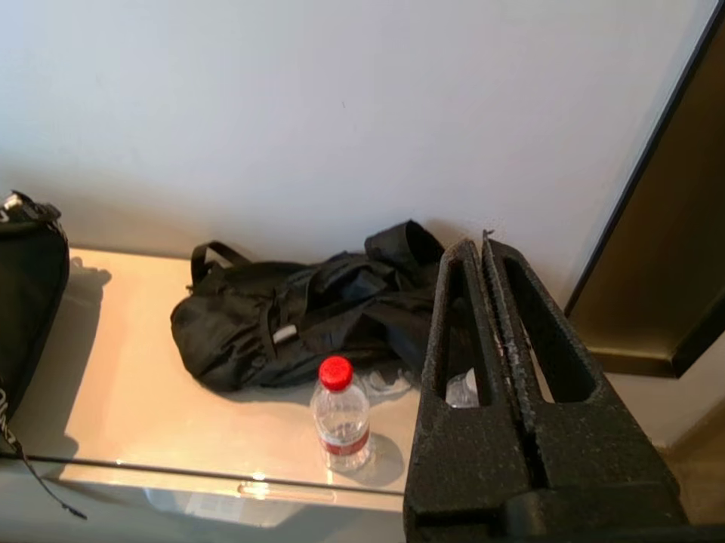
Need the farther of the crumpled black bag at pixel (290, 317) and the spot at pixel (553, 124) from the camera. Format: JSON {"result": "crumpled black bag at pixel (290, 317)"}
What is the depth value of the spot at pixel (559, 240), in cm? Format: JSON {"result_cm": 78.5}
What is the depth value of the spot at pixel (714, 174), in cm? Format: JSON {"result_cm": 65.7}
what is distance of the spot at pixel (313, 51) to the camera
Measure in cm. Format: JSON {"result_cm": 60.0}
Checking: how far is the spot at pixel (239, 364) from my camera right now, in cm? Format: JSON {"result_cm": 69.4}
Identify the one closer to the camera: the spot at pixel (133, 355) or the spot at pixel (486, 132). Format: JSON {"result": "spot at pixel (486, 132)"}
